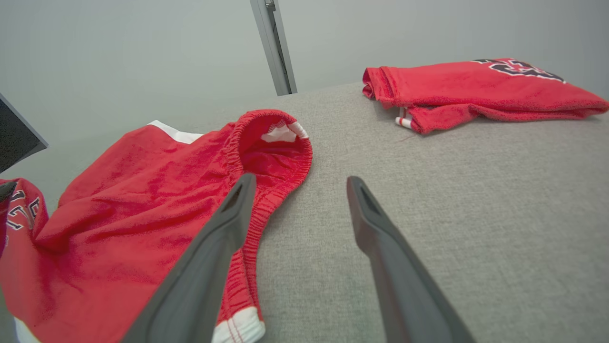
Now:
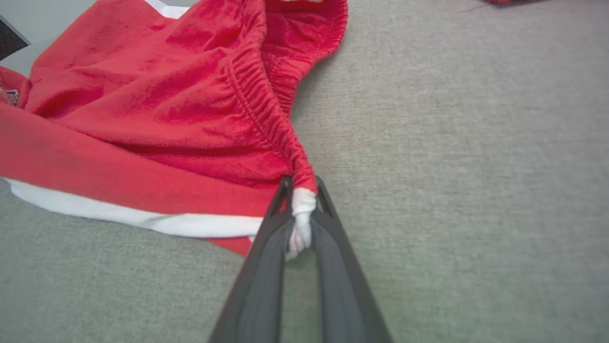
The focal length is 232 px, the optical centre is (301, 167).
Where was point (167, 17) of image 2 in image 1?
[179, 141]
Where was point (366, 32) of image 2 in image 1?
[329, 161]
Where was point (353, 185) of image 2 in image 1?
[321, 292]
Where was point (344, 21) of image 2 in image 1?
[313, 155]
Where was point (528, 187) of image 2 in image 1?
[445, 288]
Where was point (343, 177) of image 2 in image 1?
[314, 286]
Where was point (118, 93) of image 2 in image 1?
[144, 221]
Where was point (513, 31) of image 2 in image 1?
[432, 157]
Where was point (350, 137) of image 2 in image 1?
[319, 251]
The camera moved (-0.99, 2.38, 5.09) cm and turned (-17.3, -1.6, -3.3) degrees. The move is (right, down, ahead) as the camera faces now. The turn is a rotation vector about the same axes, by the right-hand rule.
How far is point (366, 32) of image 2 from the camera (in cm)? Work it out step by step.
Same point in image 1: (329, 161)
Lens distortion: small
With the camera's turn undone = (329, 161) rotated by (17.3, 1.6, 3.3) degrees = (340, 90)
Shift in y = 90 − 32 = 58 px
Pixels from centre = 90 − 167 = -77 px
Depth = (focal length × move down − pixels from centre × move ahead) ÷ shift = (232 × 2.38 − (-77) × 5.09) ÷ 58 = (552.16 − (-391.93)) ÷ 58 = 944.09 ÷ 58 = 16.3 cm
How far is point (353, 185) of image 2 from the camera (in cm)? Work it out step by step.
Same point in image 1: (321, 292)
Lens distortion: small
With the camera's turn undone = (321, 292) rotated by (17.3, 1.6, 3.3) degrees = (321, 213)
Shift in x = 321 − 353 = -32 px
Pixels from centre = 321 − 301 = 20 px
Depth = (focal length × move right − pixels from centre × move ahead) ÷ shift = (232 × (-0.99) − 20 × 5.09) ÷ (-32) = (-229.68 − 101.8) ÷ (-32) = -331.48 ÷ (-32) = 10.4 cm
